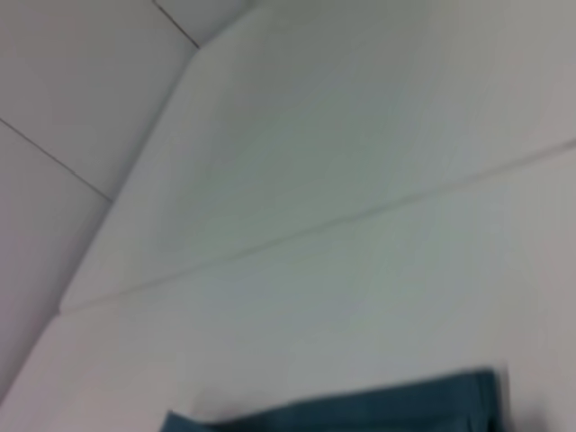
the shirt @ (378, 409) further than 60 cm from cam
Nope
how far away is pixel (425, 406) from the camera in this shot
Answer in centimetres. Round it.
28
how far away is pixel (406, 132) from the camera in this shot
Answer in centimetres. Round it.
43
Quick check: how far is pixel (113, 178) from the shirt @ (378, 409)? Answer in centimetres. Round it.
74
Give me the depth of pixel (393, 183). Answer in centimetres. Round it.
41
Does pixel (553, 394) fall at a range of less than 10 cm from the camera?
Nope
